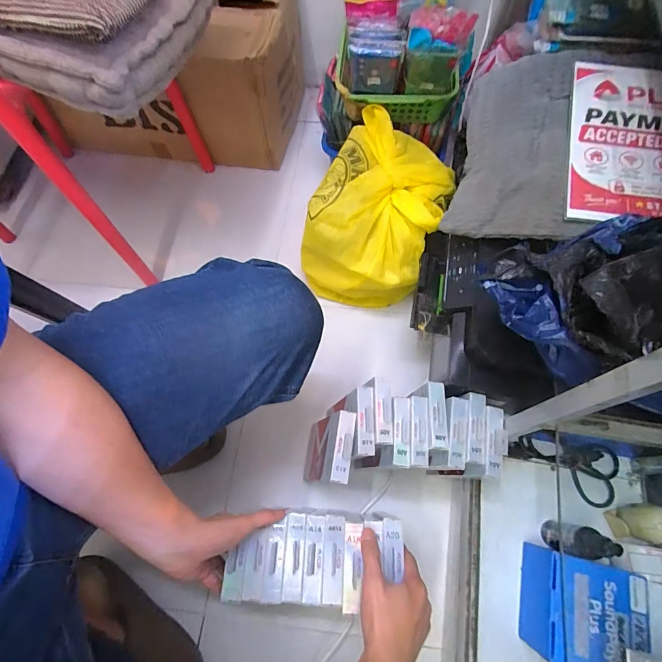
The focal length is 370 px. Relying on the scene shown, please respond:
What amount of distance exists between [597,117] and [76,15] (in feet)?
2.35

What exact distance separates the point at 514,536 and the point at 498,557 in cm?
4.5

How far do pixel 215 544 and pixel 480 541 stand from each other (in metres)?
0.41

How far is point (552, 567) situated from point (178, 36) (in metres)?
0.92

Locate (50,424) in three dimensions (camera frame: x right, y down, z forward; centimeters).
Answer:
(-23.3, 7.8, 30.5)

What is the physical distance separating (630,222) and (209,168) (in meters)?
0.97

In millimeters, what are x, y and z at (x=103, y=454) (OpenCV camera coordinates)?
(-209, 113, 339)

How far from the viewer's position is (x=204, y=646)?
2.037ft

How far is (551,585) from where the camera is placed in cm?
50.7

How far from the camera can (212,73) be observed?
781 millimetres

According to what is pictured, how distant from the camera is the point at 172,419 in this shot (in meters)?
0.39

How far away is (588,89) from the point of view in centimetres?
59.2

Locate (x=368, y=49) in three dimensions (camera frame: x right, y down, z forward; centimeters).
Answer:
(7.1, -52.8, 69.2)

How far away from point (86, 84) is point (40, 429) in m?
0.42

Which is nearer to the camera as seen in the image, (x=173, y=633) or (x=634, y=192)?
(x=634, y=192)

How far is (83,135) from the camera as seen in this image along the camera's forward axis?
1030 mm

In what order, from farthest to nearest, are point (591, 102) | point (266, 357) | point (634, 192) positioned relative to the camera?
point (591, 102) > point (634, 192) > point (266, 357)

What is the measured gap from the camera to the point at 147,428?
386 mm

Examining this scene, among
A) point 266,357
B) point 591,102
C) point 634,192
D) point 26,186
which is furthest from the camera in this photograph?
point 26,186

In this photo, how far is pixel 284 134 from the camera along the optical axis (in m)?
1.00

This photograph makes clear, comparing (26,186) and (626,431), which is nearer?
(626,431)

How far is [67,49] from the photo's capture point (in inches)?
17.55

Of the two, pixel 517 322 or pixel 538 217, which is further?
pixel 538 217
